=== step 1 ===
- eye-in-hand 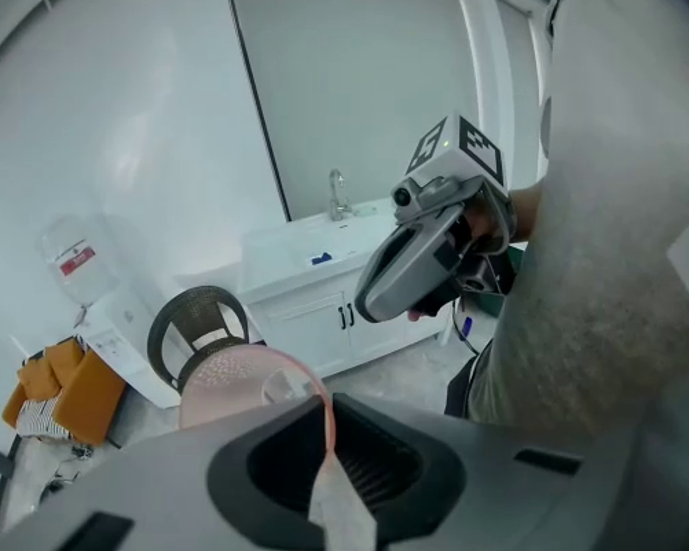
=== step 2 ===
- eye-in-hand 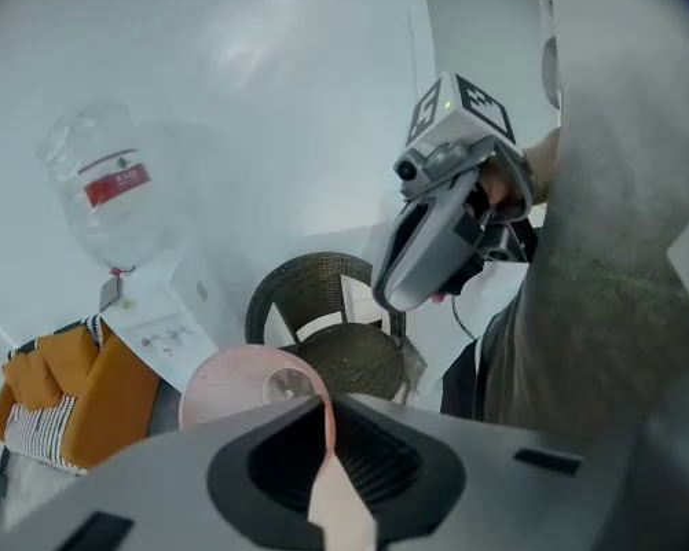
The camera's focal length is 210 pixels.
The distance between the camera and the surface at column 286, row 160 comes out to 646 millimetres.
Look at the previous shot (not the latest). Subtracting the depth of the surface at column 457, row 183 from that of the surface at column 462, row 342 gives 1062 millimetres.
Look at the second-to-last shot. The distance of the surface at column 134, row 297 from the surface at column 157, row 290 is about 143 millimetres.
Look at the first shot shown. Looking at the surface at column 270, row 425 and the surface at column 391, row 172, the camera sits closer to the surface at column 270, row 425.
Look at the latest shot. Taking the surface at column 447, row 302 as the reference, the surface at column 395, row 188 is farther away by 186 millimetres.
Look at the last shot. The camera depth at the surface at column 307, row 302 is 799 millimetres.
